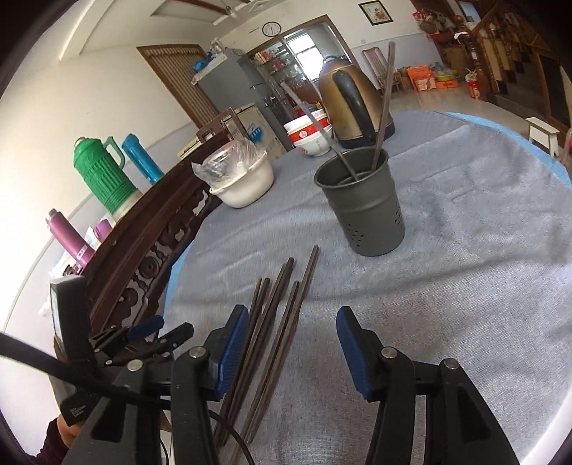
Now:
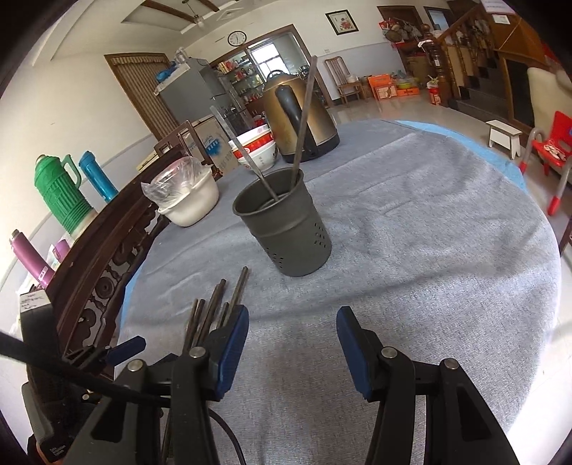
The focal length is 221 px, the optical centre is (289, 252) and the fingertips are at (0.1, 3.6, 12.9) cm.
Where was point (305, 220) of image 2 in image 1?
[388, 199]
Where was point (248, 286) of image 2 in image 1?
[319, 265]
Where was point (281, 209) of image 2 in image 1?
[367, 185]
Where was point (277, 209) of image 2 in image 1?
[363, 185]
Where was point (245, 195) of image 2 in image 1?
[325, 170]
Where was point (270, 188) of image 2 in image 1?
[348, 166]
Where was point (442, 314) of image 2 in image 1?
[510, 296]
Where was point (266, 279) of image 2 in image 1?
[339, 258]
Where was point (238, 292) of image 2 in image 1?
[310, 270]
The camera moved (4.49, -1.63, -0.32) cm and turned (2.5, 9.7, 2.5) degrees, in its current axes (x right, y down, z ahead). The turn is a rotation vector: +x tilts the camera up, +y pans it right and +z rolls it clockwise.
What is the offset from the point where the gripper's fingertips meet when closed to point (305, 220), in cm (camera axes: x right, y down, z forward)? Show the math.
In image 1: (388, 199)
Lens distortion: too large to triangulate
Depth by eye ≈ 21.2 cm
Right of the camera = (x - centre x) · depth / focal length = (305 - 289) · 21.2 / 221 = 1.5 cm
Down from the camera = (y - centre y) · depth / focal length = (220 - 252) · 21.2 / 221 = -3.1 cm
From the fingertips = (right, down, depth) - fingertips = (1.5, -3.1, 21.2) - (0.1, 3.6, 12.9) = (1.4, -6.7, 8.3) cm
Between the fingers? no
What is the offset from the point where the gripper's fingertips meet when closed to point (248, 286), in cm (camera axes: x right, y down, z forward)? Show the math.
In image 1: (319, 265)
Lens distortion: small
Corrected for the turn = (319, 265) rotated by (-2.5, -9.7, -2.5) degrees = (282, 274)
Disparity in x = 282 - 248 = 34 px
Pixels from centre = 282 - 289 = -7 px
Depth = (focal length · move right - pixels from centre · move ahead) / disparity = (221 · 4.49 - (-7) · (-0.32)) / 34 = (992.29 - 2.24) / 34 = 990.05 / 34 = 29.1 cm
Right of the camera = (x - centre x) · depth / focal length = (248 - 289) · 29.1 / 221 = -5.4 cm
Down from the camera = (y - centre y) · depth / focal length = (286 - 252) · 29.1 / 221 = 4.5 cm
From the fingertips = (right, down, depth) - fingertips = (-5.4, 4.5, 29.1) - (0.1, 3.6, 12.9) = (-5.5, 0.9, 16.2) cm
Between the fingers? no
